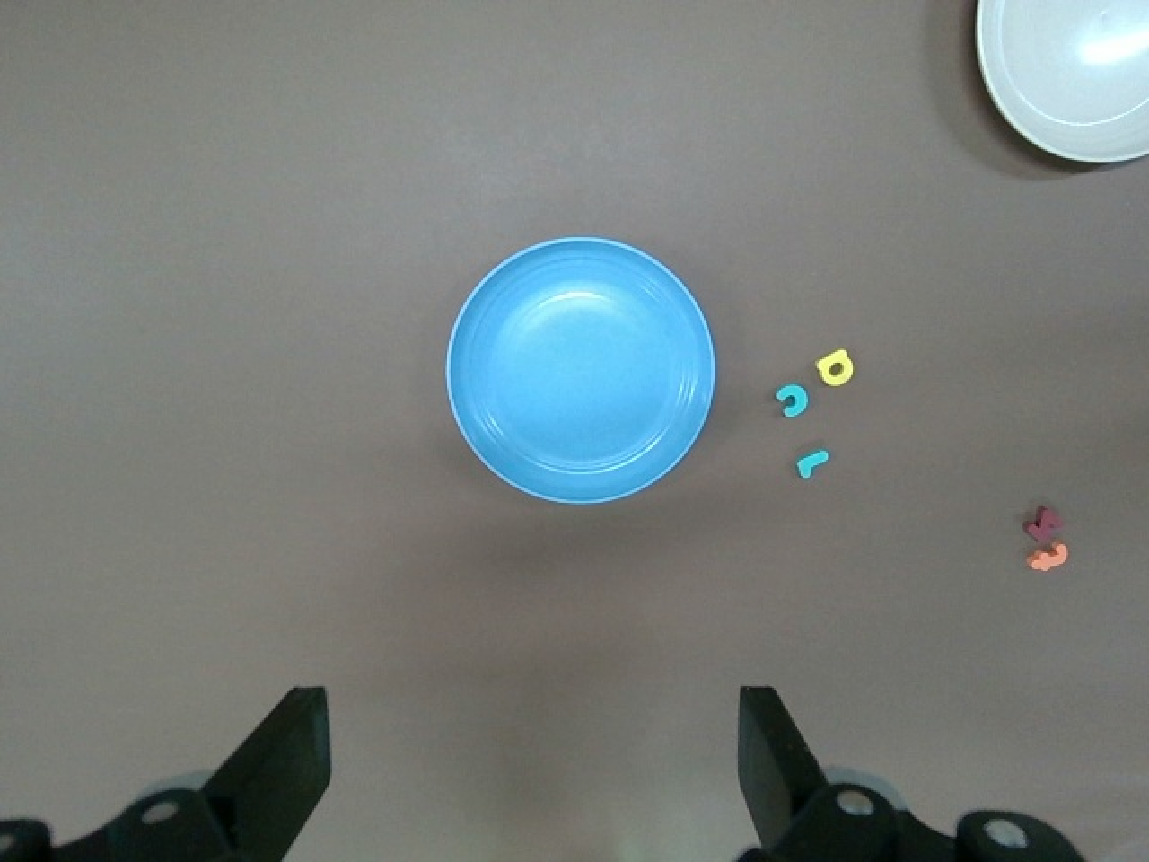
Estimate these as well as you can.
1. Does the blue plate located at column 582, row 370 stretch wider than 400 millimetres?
no
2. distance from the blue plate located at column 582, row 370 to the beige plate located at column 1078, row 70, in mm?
408 millimetres
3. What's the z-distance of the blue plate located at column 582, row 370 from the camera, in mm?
533 millimetres
